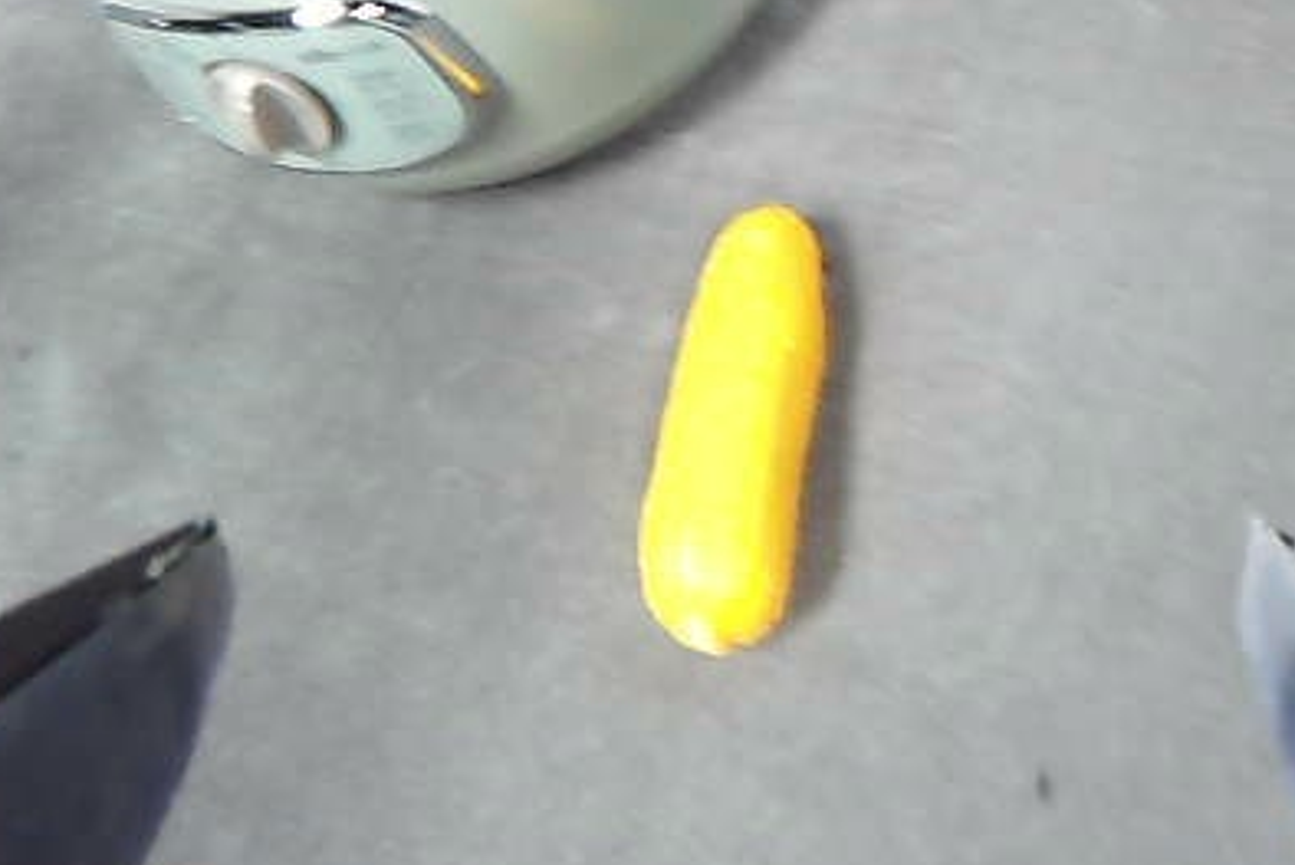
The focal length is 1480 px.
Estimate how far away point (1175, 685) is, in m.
0.374
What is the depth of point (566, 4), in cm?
40.8
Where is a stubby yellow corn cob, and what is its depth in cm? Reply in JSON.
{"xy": [747, 383], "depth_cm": 41.3}
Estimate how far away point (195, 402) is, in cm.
50.5
